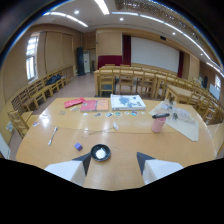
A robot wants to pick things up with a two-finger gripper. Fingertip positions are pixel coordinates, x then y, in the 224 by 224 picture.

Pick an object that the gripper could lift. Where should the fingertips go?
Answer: [[73, 145], [84, 150]]

